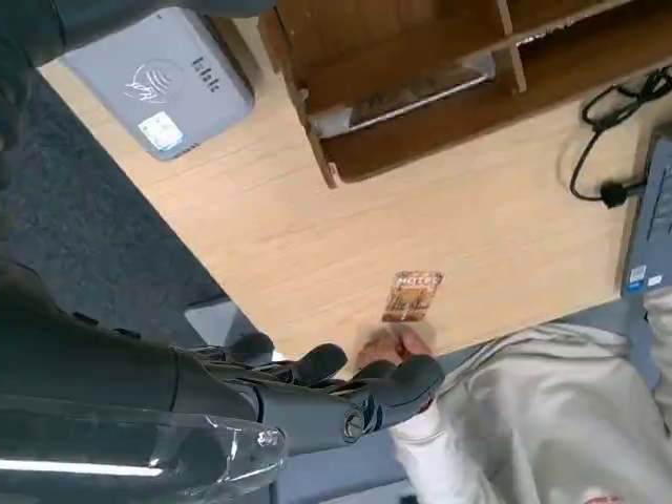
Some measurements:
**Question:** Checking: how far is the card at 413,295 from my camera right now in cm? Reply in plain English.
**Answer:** 52.9 centimeters, roughly.

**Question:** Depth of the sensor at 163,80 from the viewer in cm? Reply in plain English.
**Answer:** Its depth is about 28.6 centimeters.

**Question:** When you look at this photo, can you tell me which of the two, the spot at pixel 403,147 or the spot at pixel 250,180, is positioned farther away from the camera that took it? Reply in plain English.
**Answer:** The spot at pixel 250,180 is further away.

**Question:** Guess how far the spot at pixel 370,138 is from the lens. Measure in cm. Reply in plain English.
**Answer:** Roughly 24.7 centimeters.

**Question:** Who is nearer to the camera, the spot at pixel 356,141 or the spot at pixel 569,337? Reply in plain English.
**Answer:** The nearer one is the spot at pixel 356,141.

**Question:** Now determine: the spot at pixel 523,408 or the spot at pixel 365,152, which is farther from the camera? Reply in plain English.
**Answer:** It's the spot at pixel 523,408.

